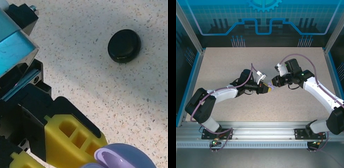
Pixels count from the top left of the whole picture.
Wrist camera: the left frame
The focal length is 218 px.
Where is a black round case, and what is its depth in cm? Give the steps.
Pixel: (124, 46)
Opposite edges: (111, 58), (136, 33)
Size in the image = √((136 − 111)² + (58 − 33)²) = 35 px
Physical size ≈ 4.8 cm
Distance from the camera = focal length × physical size / size in the image = 218 × 4.8 / 35 = 29.9 cm
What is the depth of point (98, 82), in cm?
33.5
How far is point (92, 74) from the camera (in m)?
0.344
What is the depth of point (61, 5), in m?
0.405
